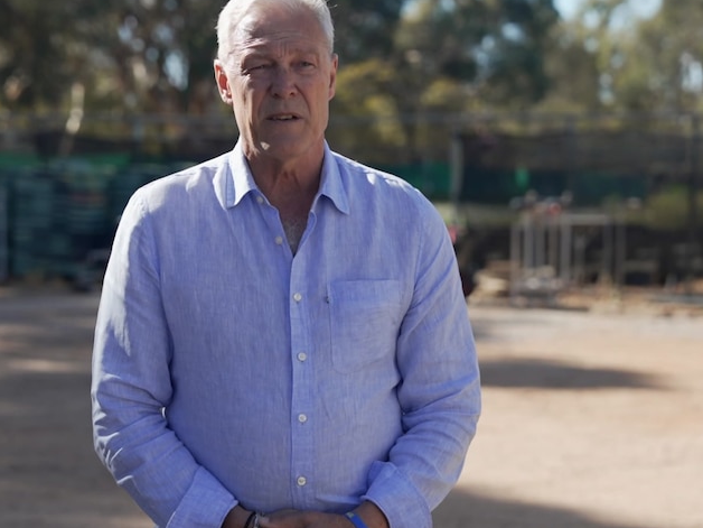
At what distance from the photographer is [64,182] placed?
721 inches

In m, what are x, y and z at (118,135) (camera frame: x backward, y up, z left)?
(-28.66, 2.77, 5.02)

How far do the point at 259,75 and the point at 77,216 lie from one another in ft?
52.9

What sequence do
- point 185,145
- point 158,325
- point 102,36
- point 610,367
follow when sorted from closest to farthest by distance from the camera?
point 158,325
point 610,367
point 185,145
point 102,36

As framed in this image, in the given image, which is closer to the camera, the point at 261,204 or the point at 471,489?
the point at 261,204

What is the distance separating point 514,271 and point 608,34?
4558 cm

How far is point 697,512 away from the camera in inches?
256

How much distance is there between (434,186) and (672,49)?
38785 millimetres

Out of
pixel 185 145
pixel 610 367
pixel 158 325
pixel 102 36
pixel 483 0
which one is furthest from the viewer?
pixel 483 0

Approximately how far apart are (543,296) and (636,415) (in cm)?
789

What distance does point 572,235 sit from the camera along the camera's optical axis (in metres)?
19.4

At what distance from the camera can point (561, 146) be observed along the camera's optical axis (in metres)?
19.1

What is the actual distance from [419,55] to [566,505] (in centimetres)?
3735

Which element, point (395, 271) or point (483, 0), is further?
point (483, 0)

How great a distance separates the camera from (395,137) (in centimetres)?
2878

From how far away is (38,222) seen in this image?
61.1 ft

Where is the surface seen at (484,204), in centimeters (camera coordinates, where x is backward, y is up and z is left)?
(-1916, 85, -191)

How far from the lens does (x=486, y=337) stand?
13.9 m

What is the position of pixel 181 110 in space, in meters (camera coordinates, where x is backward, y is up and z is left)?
(-37.29, 4.29, 4.75)

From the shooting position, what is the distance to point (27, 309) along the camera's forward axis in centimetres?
1584

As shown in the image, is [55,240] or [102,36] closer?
[55,240]

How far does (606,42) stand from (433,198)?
4331 centimetres

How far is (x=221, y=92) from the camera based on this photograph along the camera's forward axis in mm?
2775
